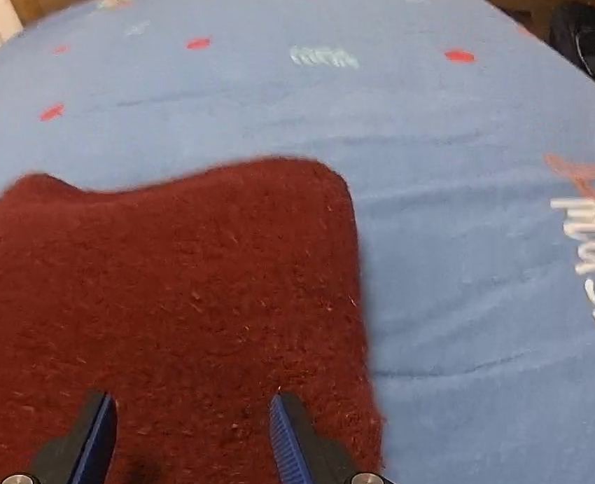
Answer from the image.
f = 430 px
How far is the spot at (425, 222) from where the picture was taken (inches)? Its depth is about 11in.
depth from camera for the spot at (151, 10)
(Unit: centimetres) 89cm, roughly.
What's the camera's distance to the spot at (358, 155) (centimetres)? Depth: 35cm.
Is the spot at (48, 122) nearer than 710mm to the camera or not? Yep
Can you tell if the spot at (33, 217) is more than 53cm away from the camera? Nope
